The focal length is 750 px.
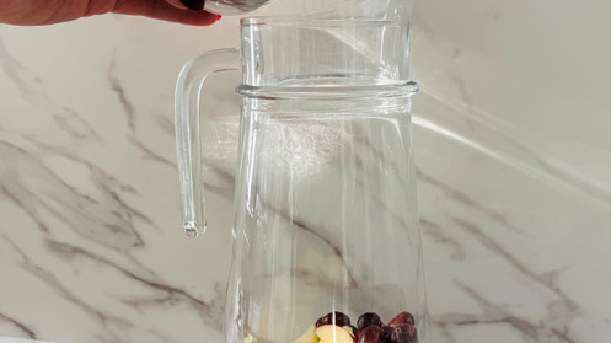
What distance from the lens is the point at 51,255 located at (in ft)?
2.84

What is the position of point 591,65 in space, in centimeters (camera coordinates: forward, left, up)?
(68, -26, 10)

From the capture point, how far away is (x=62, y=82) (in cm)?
82

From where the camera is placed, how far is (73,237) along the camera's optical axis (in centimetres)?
85

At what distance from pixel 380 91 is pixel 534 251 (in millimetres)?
265

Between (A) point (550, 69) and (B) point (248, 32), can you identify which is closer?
(B) point (248, 32)

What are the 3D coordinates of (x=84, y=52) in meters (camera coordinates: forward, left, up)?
(0.80, 0.24, 0.13)

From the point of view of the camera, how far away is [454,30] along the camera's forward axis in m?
0.70

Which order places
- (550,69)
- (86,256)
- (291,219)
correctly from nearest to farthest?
(291,219)
(550,69)
(86,256)

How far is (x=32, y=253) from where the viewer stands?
0.87 meters

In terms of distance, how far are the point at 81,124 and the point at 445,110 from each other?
1.30ft

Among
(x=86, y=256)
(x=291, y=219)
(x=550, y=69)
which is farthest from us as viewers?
(x=86, y=256)

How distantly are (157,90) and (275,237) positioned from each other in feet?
0.93

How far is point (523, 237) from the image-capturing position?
0.72 metres

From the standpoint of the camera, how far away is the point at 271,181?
582 millimetres

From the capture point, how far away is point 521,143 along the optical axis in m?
0.71

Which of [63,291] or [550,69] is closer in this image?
[550,69]

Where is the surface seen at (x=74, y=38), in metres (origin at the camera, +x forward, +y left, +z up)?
(0.80, 0.25, 0.14)

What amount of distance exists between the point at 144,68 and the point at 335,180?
0.32m

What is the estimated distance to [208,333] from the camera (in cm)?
83

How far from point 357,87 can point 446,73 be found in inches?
7.1

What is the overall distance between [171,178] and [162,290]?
0.13 m

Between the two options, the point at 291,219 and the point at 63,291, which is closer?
the point at 291,219
